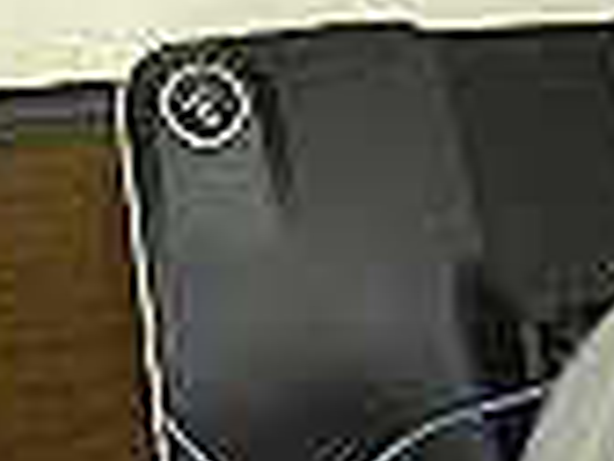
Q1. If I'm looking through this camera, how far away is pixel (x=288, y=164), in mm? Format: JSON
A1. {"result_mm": 455}

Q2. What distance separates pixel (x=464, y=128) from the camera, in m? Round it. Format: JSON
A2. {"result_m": 0.51}

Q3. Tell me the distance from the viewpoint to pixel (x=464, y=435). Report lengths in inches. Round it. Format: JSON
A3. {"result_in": 16}

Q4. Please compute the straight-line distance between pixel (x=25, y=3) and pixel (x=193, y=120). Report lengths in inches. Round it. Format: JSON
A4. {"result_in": 16}

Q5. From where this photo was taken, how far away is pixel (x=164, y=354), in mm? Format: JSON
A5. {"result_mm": 418}

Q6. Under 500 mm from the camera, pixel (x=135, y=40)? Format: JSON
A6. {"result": false}

